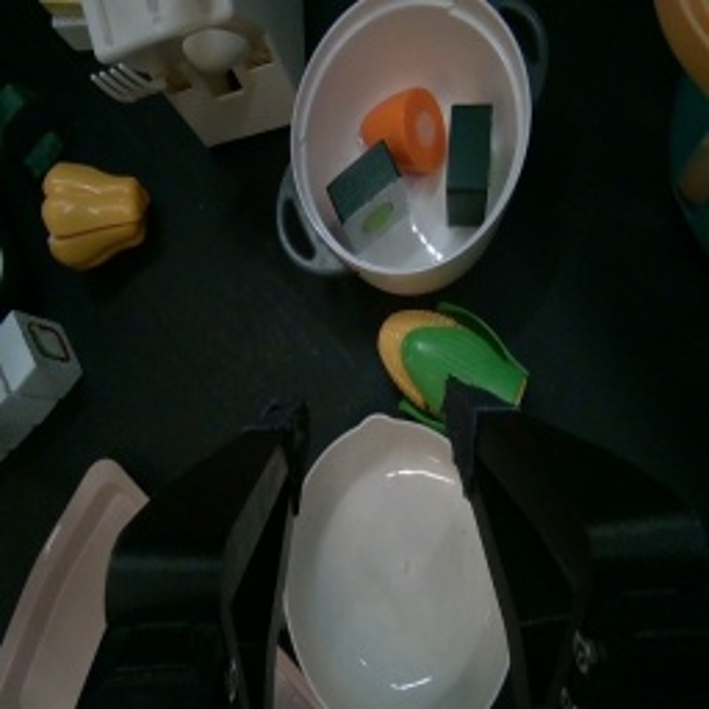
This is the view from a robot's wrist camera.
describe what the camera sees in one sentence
A gripper's two black jaws are over a white dish on a dark surface, with toy food, a two-handled pot holding a few items, and other play kitchen pieces around it.

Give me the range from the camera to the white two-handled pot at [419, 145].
0.241 metres

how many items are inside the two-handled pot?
There are three items in the pot.

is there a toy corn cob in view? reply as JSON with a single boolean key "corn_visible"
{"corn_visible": true}

